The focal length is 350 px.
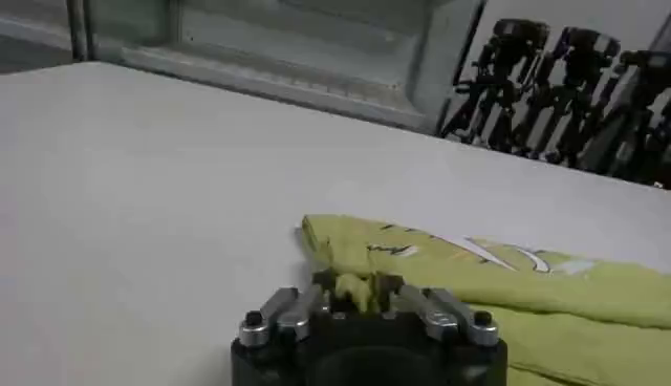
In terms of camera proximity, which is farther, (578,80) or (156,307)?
(578,80)

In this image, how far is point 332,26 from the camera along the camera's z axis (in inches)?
49.46

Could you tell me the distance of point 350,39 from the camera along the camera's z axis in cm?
127.3

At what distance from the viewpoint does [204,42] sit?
1283 millimetres

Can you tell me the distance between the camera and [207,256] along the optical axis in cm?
22.8

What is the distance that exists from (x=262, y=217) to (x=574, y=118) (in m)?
1.39

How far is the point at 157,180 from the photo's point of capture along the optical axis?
297 millimetres

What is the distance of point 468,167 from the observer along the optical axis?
1.698ft

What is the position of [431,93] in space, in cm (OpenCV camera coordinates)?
(28.3, -30.9, 103.2)

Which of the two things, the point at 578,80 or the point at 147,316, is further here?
the point at 578,80

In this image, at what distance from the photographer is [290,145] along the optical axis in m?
0.44

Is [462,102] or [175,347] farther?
[462,102]

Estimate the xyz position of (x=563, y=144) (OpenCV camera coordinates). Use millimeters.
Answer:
(887, -208, 1342)

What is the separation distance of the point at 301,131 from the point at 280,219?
23.3 cm

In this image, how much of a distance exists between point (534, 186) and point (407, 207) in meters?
0.27

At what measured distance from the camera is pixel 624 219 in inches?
18.70

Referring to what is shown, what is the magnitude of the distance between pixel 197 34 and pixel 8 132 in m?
1.12

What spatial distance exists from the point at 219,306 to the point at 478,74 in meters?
1.29

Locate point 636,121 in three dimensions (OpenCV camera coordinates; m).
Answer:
(1.046, -0.265, 1.196)

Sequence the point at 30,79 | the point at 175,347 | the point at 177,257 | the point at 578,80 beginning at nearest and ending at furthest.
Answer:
the point at 175,347
the point at 177,257
the point at 30,79
the point at 578,80

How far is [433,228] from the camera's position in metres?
0.33

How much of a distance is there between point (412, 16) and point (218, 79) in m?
0.73

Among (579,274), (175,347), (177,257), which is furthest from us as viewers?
(579,274)
